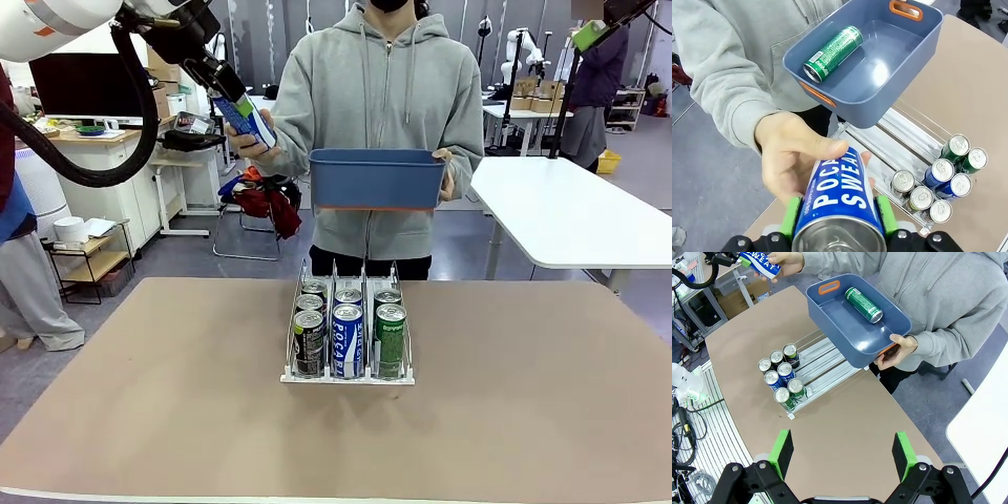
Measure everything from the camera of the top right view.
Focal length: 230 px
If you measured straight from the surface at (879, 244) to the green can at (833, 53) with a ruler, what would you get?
Roughly 38.6 centimeters
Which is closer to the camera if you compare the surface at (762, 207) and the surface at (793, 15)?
The surface at (793, 15)
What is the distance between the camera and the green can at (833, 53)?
Roughly 43.3 centimeters
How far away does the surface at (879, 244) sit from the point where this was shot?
Roughly 10.5 centimeters
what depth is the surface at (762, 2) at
Roughly 41.6 centimeters
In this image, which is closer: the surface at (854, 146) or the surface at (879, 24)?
The surface at (879, 24)
